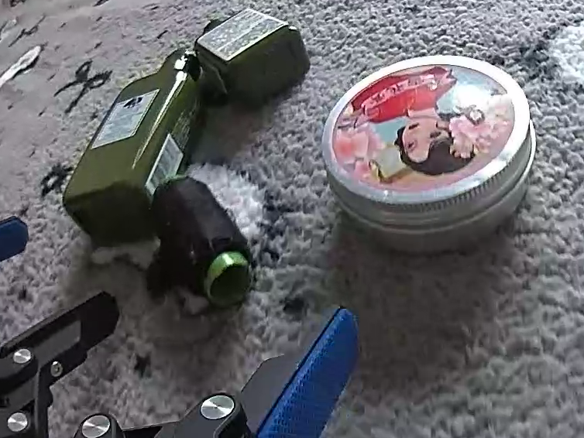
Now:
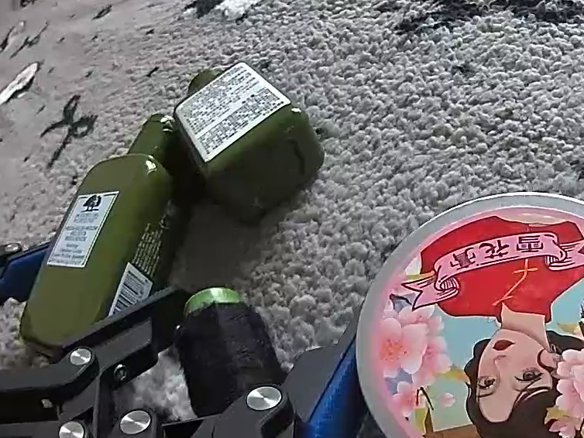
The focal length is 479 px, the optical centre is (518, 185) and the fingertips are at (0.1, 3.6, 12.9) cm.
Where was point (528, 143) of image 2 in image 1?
[456, 48]
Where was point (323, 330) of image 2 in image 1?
[307, 164]
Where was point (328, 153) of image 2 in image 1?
[314, 64]
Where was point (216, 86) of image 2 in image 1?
[229, 23]
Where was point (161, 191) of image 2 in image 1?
[190, 91]
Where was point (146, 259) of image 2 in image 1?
[180, 136]
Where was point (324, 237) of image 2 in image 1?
[311, 110]
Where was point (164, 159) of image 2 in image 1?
[190, 71]
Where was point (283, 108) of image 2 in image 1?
[283, 27]
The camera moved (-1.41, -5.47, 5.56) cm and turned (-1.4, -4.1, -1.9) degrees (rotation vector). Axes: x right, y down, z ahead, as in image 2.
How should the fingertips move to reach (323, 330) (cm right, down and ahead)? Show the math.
Same point in image 1: (307, 164)
Lens distortion: too large to triangulate
Estimated depth ≈ 11.9 cm
Right of the camera ≈ -5.3 cm
Down from the camera ≈ 4.0 cm
From the fingertips = (right, down, depth) − fingertips = (-5.3, 4.0, 11.9) − (0.1, 3.6, 12.9) = (-5.4, 0.4, -1.0) cm
Between the fingers? no
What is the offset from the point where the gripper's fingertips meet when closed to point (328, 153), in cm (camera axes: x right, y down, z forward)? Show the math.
Same point in image 1: (314, 64)
Lens distortion: too large to triangulate
Estimated depth ≈ 15.8 cm
Right of the camera ≈ -6.6 cm
Down from the camera ≈ -1.1 cm
From the fingertips = (right, down, depth) − fingertips = (-6.6, -1.1, 15.8) − (0.1, 3.6, 12.9) = (-6.7, -4.7, 2.9) cm
Between the fingers? no
